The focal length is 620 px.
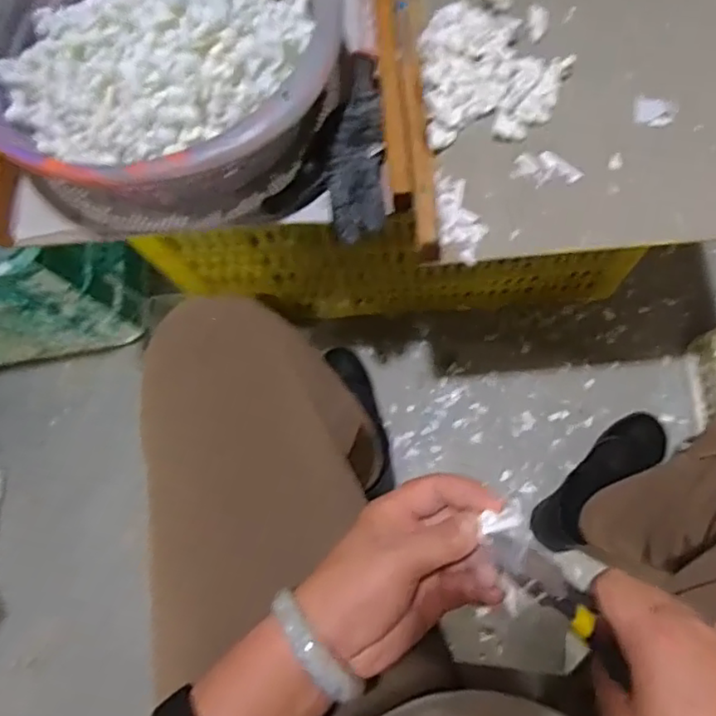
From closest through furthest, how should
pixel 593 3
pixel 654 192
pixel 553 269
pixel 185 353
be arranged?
pixel 185 353, pixel 654 192, pixel 593 3, pixel 553 269

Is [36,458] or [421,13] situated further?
[36,458]

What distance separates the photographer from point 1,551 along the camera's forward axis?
3.083 ft

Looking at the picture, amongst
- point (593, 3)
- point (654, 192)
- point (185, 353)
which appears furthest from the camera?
point (593, 3)

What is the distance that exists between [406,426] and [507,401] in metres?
0.157

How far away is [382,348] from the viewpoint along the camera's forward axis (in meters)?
1.025

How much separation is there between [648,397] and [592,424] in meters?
0.094

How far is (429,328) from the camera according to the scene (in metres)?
0.963

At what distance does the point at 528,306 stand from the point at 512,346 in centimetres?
6.8

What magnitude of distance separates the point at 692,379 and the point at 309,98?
70.7cm

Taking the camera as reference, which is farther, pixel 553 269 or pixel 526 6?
pixel 553 269

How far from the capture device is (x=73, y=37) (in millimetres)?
571

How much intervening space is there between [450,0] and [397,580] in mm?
564

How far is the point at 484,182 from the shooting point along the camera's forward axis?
576 mm

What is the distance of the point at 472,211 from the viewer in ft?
1.864

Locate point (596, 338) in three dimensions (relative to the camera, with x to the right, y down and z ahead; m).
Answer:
(0.375, -0.033, 0.934)

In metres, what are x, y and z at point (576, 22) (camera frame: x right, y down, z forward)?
(0.229, -0.351, 0.610)

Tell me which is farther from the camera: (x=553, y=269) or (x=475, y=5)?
(x=553, y=269)

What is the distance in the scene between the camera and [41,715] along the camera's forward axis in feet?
3.145

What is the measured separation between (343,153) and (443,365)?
457 mm

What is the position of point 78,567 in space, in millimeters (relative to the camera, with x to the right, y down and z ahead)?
(-402, 303, 971)

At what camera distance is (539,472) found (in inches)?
35.25

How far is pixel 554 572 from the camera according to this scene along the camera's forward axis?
1.127ft
